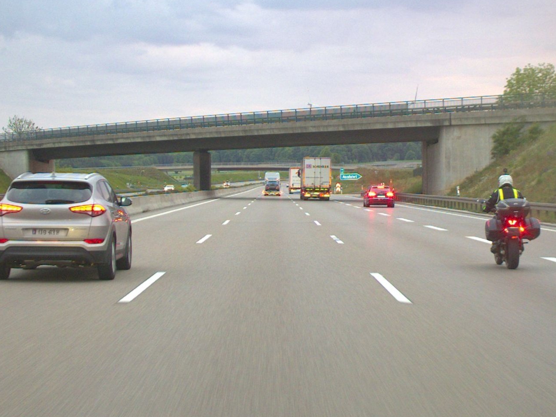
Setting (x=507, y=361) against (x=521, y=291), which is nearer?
(x=507, y=361)

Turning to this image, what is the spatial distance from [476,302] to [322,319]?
3180 millimetres

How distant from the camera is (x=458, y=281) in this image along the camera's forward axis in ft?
78.2

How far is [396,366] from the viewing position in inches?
501

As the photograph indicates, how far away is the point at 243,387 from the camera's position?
451 inches

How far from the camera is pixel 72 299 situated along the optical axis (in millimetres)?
19925

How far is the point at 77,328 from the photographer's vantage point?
16123 mm

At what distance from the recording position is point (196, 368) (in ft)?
41.3

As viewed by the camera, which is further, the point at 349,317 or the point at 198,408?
the point at 349,317

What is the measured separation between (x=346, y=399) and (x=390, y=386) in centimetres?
80

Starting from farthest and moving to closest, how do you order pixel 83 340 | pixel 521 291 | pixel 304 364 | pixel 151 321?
pixel 521 291 → pixel 151 321 → pixel 83 340 → pixel 304 364

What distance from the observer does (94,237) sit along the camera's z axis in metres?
20.0

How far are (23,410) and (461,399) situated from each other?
10.4ft

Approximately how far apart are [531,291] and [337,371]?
9683 mm

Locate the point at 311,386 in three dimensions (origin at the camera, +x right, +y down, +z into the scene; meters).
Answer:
(0.26, 1.38, 11.52)

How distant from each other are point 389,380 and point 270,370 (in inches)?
43.1

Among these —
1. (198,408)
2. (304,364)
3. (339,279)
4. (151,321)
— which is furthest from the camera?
(339,279)

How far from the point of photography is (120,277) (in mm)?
23037

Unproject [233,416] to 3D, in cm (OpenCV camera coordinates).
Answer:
(-31, 141, 1015)

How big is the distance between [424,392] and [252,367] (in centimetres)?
196

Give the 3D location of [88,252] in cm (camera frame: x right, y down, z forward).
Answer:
(-253, 58, 1982)

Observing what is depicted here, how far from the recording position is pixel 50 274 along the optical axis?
19.7 meters

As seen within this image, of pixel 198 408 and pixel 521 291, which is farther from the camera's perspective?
pixel 521 291
